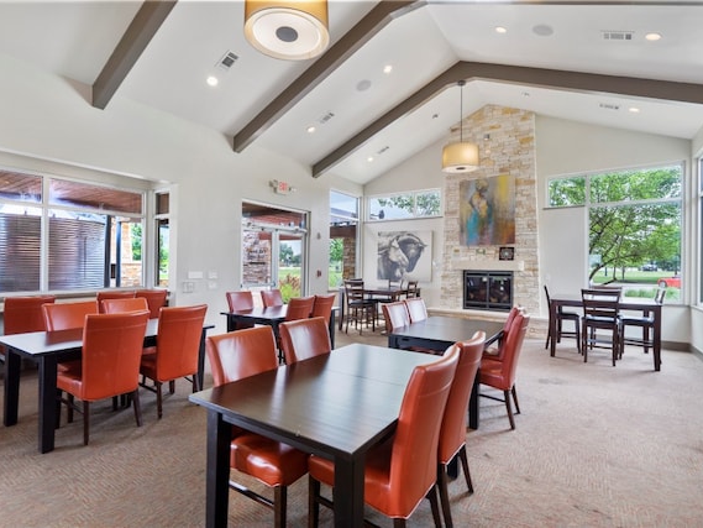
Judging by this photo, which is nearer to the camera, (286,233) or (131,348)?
(131,348)

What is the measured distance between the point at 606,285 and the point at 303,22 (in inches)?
273

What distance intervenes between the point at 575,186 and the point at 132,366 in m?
7.61

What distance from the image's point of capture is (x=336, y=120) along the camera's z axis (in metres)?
6.80

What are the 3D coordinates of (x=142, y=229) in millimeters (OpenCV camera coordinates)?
(-3419, -568, 6283)

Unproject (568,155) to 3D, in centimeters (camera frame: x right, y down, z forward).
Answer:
(407, -204, 720)

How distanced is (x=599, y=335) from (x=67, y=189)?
8.69 metres

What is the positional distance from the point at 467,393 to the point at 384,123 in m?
6.21

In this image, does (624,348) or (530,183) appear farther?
(530,183)

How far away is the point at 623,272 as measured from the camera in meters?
6.81

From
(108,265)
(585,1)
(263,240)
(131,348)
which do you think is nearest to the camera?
(131,348)

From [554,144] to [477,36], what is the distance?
10.4 feet

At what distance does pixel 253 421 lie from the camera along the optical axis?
1.49m

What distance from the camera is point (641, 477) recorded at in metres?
2.49

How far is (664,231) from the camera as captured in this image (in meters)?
6.43

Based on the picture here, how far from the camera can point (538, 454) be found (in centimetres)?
279

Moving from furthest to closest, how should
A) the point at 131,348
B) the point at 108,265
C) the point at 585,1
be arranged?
the point at 108,265, the point at 585,1, the point at 131,348

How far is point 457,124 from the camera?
8.51 m

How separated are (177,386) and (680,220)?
7.82 meters

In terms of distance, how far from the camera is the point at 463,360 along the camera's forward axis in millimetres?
1779

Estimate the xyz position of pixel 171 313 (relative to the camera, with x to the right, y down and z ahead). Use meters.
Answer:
(-1.51, 0.41, 3.21)

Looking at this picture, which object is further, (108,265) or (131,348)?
(108,265)

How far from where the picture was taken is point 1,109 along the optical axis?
13.3 feet
